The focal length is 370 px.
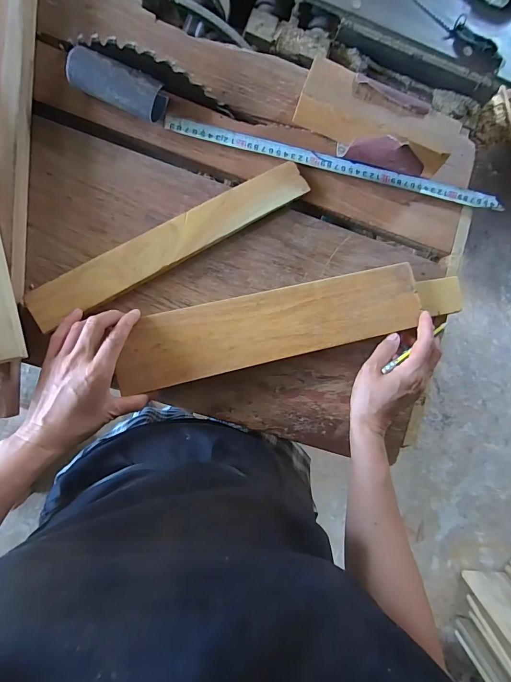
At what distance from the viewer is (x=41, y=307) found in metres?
0.41

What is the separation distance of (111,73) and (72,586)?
19.52 inches

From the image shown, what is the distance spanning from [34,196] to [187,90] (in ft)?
0.74

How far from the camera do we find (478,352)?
1.42 m

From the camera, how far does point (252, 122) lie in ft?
1.59

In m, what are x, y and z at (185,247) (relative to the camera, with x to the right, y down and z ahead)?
(-0.084, -0.112, 0.444)

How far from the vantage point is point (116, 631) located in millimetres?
147

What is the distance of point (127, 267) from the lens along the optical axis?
43.1 centimetres

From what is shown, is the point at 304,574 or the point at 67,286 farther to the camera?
the point at 67,286

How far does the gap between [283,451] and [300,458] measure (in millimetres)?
55

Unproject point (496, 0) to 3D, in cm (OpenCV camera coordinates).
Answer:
(39.7, -56.0, 60.6)

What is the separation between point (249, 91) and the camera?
48.5 cm

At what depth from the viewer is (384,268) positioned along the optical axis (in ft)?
1.50

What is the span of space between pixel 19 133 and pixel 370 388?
49.1 centimetres

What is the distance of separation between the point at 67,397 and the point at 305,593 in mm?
277

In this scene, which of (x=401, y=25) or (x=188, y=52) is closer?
(x=188, y=52)

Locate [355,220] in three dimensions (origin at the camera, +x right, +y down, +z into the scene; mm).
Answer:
(135, -161, 495)

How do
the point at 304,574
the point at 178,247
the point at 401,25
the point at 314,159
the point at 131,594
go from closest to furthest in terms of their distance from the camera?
1. the point at 131,594
2. the point at 304,574
3. the point at 178,247
4. the point at 314,159
5. the point at 401,25

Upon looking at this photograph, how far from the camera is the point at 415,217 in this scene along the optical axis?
1.636 feet

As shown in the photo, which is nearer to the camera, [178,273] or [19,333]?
[19,333]

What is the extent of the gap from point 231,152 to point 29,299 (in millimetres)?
303

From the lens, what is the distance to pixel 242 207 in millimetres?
456

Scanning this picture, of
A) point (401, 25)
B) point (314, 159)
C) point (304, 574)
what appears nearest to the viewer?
point (304, 574)
